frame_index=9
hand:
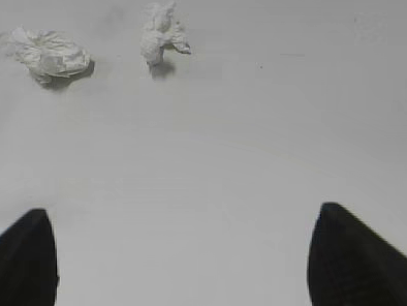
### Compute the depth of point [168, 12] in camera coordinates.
~0.461m.

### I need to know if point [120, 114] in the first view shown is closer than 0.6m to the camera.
Yes.

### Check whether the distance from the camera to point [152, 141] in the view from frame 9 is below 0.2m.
No.

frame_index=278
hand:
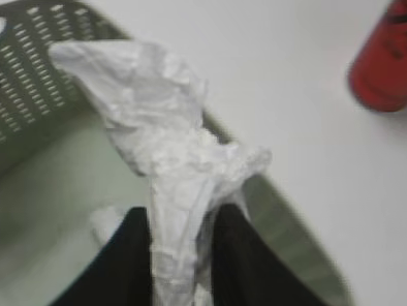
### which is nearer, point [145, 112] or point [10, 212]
Point [145, 112].

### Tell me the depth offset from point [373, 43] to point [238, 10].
~0.067m.

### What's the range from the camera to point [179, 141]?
~0.126m.

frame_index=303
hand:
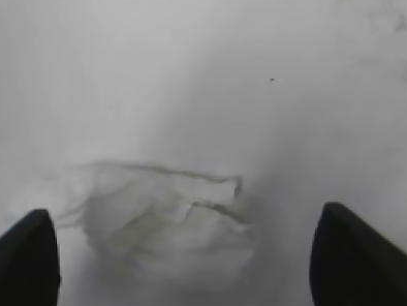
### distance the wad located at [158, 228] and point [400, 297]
~0.084m.

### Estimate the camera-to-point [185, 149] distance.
~0.153m.

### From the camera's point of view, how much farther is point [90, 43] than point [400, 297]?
~0.068m.

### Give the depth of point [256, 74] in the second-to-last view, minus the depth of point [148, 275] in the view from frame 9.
0.077m.

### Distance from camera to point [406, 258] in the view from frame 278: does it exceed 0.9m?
No.

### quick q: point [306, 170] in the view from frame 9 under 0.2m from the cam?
No.

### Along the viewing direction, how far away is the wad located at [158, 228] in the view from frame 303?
~0.153m.

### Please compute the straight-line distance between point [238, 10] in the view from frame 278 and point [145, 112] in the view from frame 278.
~0.332m.

